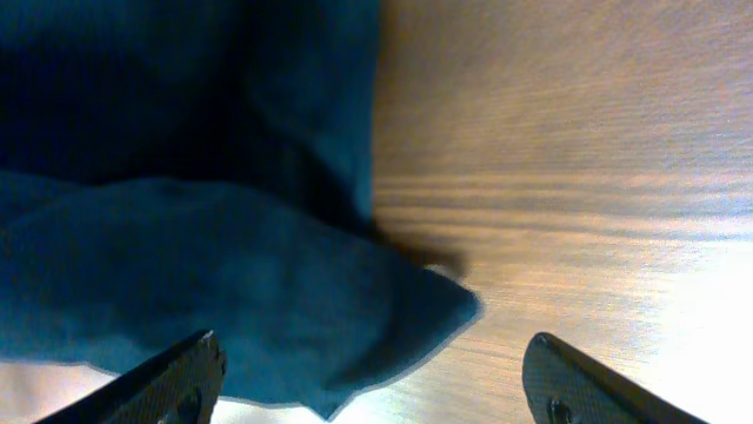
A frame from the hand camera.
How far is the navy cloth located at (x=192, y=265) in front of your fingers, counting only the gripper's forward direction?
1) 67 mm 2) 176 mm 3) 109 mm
1
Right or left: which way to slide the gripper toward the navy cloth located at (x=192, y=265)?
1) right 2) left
2
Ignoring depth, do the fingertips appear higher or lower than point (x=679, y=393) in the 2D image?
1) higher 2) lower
1
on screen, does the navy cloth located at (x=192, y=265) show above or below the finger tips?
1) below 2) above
2
